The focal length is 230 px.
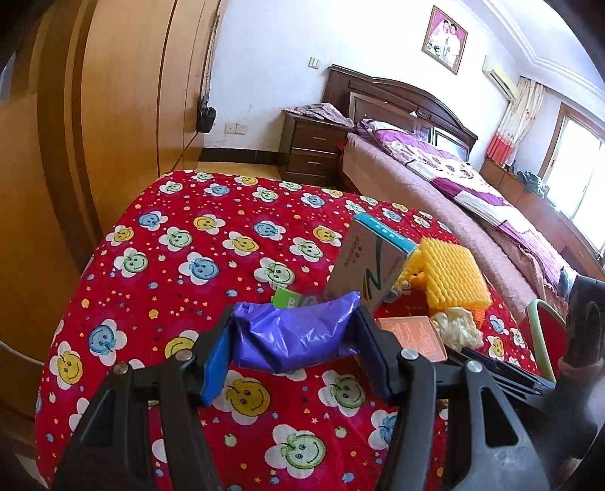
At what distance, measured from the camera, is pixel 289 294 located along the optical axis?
7.29 inches

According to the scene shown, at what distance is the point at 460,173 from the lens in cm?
153.8

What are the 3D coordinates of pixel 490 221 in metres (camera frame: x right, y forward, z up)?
(0.867, 0.784, 0.129)

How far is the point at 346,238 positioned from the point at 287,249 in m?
0.10

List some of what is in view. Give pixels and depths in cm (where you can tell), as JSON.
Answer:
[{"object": "crumpled purple plastic bag", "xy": [291, 336], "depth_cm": 9.9}, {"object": "green-rimmed red bin", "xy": [544, 340]}, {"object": "red smiley-print tablecloth", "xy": [182, 272], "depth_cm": 19.9}]

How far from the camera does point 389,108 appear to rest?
1.66 metres

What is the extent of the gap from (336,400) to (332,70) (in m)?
2.03

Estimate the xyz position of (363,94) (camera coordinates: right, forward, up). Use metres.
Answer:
(0.539, 1.600, 1.322)

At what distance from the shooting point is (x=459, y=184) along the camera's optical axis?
117.5 cm

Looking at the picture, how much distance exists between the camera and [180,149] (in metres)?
0.90

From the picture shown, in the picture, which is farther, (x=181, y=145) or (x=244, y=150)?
(x=244, y=150)

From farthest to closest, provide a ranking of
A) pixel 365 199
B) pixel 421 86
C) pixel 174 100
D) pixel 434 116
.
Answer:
pixel 434 116 → pixel 421 86 → pixel 174 100 → pixel 365 199

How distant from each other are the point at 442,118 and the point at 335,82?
128.5 cm

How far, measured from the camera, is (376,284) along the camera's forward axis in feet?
0.55

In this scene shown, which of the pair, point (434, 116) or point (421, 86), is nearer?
point (421, 86)

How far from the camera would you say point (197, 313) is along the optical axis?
0.17 metres

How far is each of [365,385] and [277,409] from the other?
7.0 centimetres

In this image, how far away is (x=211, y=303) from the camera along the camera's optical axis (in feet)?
0.60
